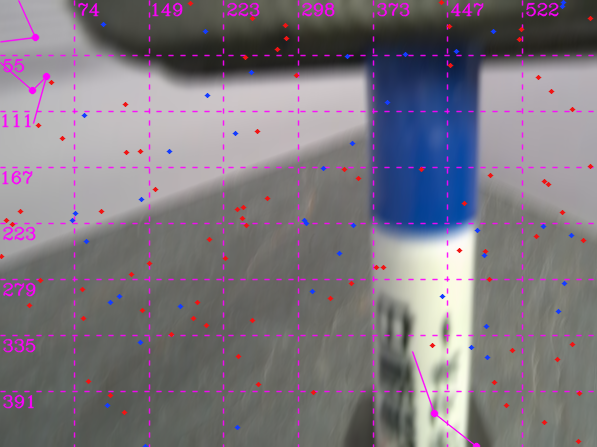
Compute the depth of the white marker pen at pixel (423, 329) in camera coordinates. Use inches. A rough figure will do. Its depth is about 2 inches.
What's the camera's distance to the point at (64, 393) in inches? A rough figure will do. The point at (64, 393) sits about 16 inches away.
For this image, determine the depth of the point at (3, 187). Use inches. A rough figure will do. Around 20 inches.
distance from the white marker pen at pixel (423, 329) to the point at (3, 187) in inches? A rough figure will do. Estimated: 22 inches.
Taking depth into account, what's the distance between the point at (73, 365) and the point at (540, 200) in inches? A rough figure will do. I get 24 inches.
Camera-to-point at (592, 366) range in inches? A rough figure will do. Its depth is about 14 inches.
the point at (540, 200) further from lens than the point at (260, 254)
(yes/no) Yes
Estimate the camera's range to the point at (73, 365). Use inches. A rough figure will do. It's about 16 inches away.
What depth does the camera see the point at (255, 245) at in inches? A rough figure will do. About 21 inches.
